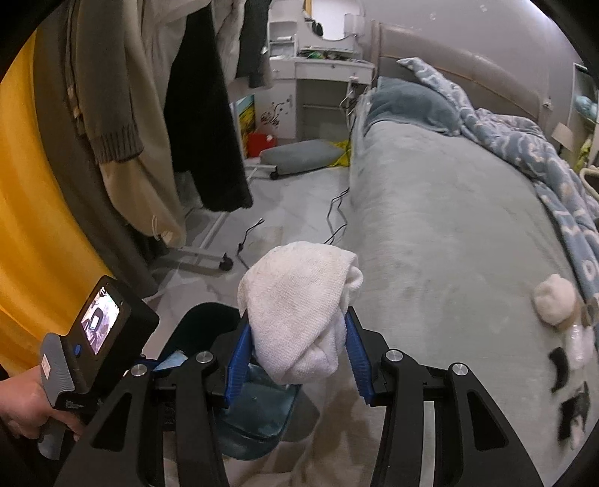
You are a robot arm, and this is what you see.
Q1. camera to the spot at [273, 136] distance pls
Measure in m. Tell me briefly.
A1. 1.45 m.

Q2. how far away is the spot at [418, 163] from the camera in this shot
Measure in m. Tell me briefly.
A2. Roughly 0.42 m from the viewpoint.

Q3. Compared with the spot at [471, 268], is the spot at [201, 226] closer to the camera? Yes or no?
A3. No.

Q4. Depth-wise, how much farther is the spot at [152, 301] than the spot at [213, 133], in m? Tell me briefly.
A4. Something like 0.25 m.

Q5. If I'm looking through this camera, how far away is the spot at [432, 308], in m? Tell me briefly.
A5. The camera is 0.19 m from the spot at [432, 308].

Q6. Please determine how far apart the spot at [471, 268] and the spot at [213, 133] are. Measure in m. Tell me briefly.
A6. It comes to 0.51 m.

Q7. How far do you reckon the spot at [432, 308] is from the spot at [152, 301], in m? Tell me briefly.
A7. I get 0.80 m.

